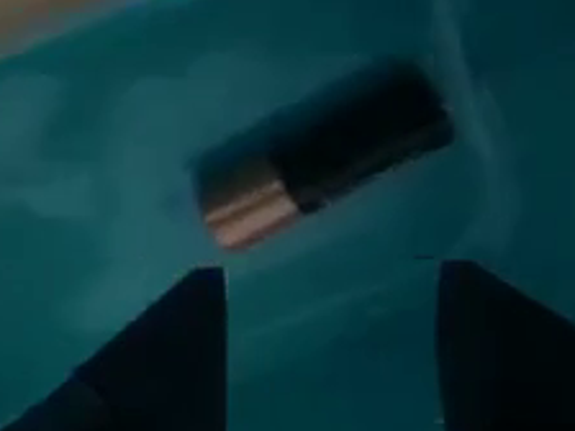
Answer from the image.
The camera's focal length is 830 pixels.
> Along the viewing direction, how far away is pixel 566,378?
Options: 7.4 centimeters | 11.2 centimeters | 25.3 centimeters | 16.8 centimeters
7.4 centimeters
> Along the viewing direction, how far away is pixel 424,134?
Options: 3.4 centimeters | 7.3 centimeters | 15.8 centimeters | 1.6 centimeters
15.8 centimeters
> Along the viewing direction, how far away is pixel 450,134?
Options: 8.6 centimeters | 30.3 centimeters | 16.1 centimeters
16.1 centimeters
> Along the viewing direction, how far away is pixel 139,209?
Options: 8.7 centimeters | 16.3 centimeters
16.3 centimeters
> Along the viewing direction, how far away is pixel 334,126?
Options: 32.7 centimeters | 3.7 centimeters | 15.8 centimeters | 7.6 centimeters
15.8 centimeters
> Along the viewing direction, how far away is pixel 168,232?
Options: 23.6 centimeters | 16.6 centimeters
16.6 centimeters
